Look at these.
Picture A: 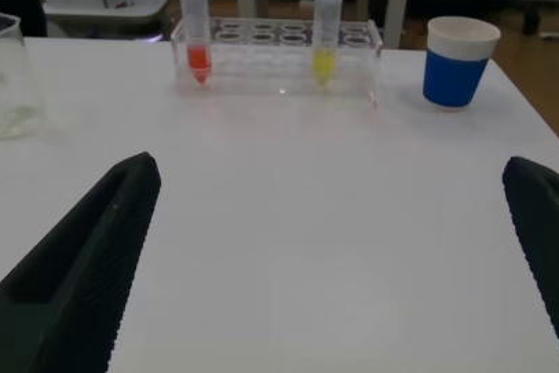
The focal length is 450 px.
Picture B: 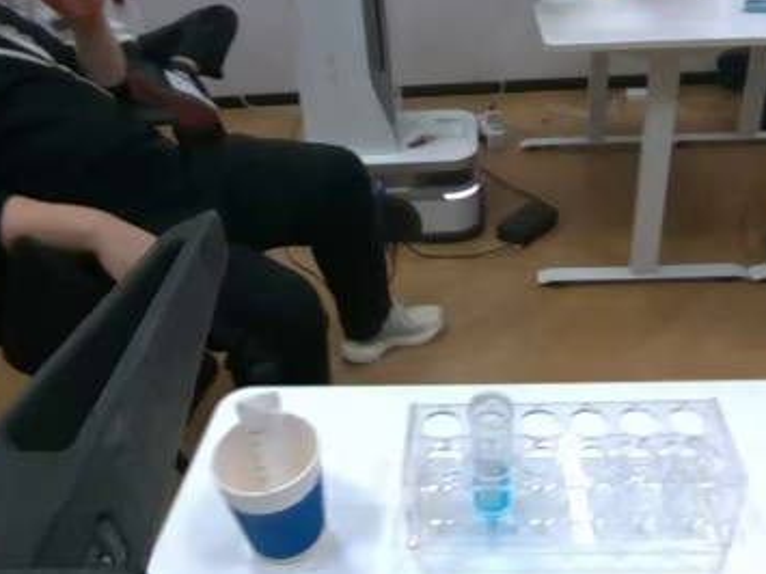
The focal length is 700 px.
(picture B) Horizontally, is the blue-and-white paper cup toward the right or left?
Left
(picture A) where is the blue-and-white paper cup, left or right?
Right
